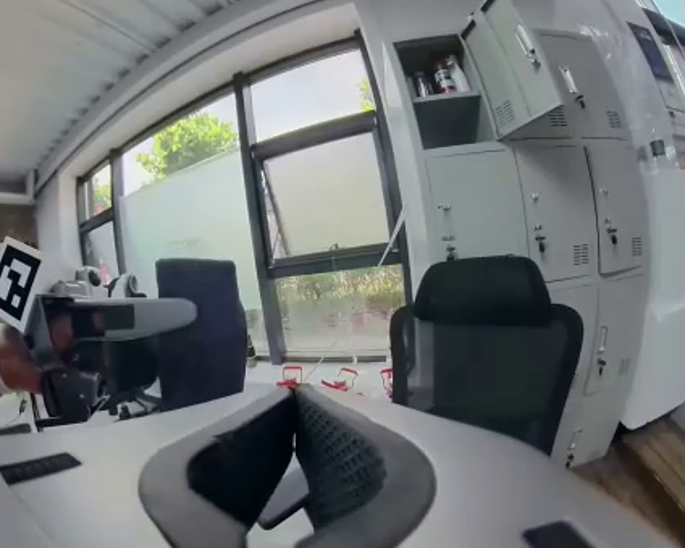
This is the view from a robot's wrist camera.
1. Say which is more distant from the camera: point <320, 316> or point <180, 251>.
point <320, 316>
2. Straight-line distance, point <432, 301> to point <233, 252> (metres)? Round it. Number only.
1.5
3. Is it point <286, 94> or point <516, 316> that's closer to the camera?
point <516, 316>
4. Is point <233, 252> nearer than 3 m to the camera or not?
Yes.
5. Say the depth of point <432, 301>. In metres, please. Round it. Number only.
0.7
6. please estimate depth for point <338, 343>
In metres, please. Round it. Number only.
1.8
